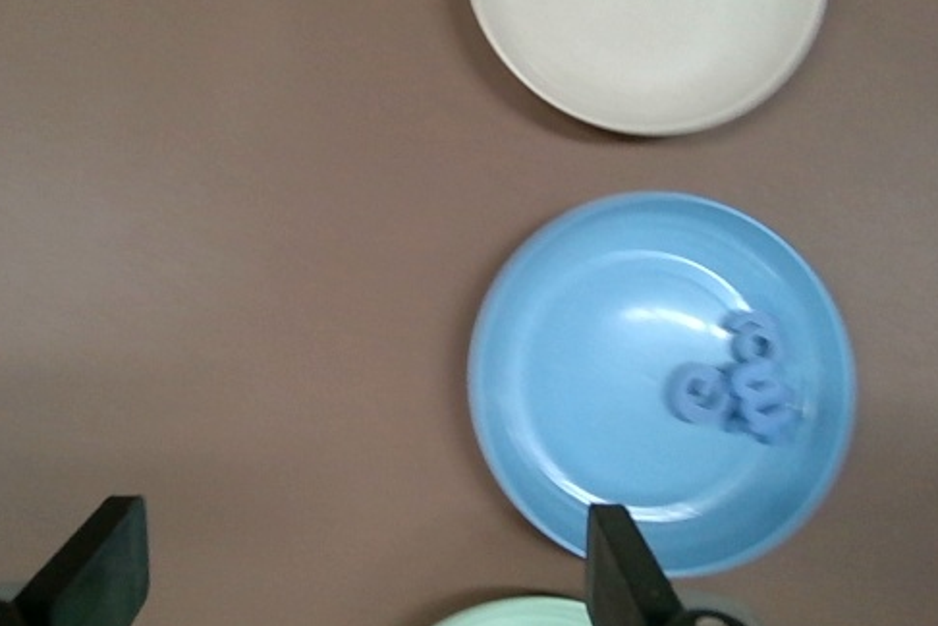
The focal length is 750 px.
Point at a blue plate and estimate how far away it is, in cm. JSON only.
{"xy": [616, 296], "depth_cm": 41.0}
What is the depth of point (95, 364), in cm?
41.5
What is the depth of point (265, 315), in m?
0.416
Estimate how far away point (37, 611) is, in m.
0.114
